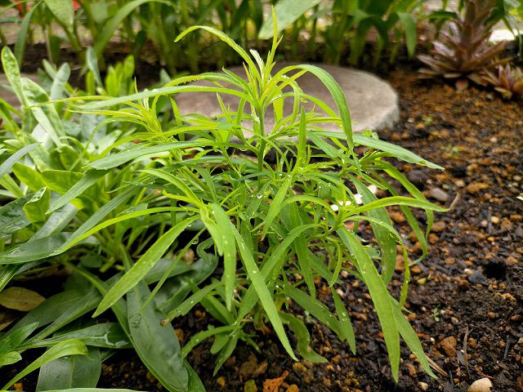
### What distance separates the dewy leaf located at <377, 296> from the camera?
39.2 cm from the camera.

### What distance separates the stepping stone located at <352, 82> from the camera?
86.4 cm from the camera.

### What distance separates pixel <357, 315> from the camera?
56.2 cm from the camera.

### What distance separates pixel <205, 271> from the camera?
56.8 cm from the camera.

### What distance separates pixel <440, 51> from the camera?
89.0 cm from the camera.

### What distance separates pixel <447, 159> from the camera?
73.7 cm from the camera.

